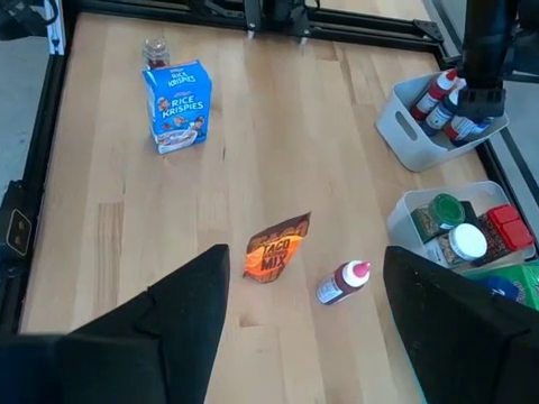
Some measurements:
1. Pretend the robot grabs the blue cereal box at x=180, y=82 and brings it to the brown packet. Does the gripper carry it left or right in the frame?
right
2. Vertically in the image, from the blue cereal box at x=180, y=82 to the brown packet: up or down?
down
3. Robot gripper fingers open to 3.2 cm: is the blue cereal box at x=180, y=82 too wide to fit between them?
yes
